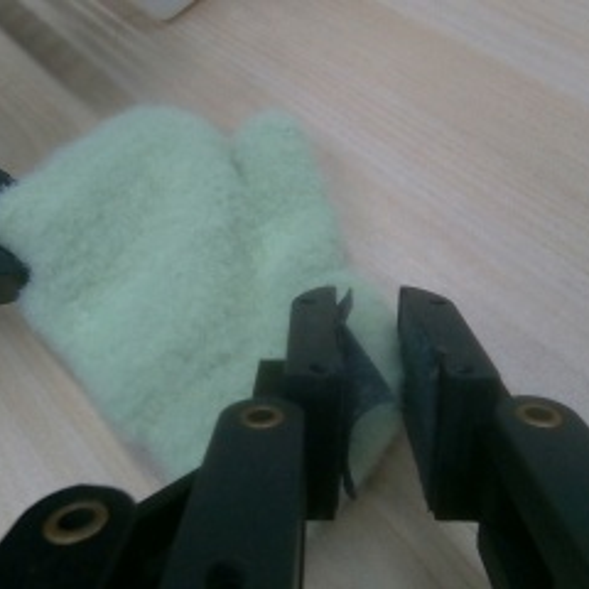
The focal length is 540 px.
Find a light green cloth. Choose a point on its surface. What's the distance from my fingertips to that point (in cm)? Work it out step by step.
Where the fingertips would meet: at (360, 325), depth ~ 11.2 cm
Light green cloth: at (168, 227), depth ~ 11.4 cm
Forward = object depth - fingertip depth = 11.4 - 11.2 = 0.2 cm
Right of the fingertips ~ -4.1 cm
Down from the fingertips ~ -2.1 cm
Straight-line distance = sqrt(forward**2 + right**2 + down**2) = sqrt(0.2**2 + (-4.1)**2 + (-2.1)**2) = 4.6 cm
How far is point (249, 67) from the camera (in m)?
0.179
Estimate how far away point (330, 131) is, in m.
0.160
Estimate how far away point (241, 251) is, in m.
0.112
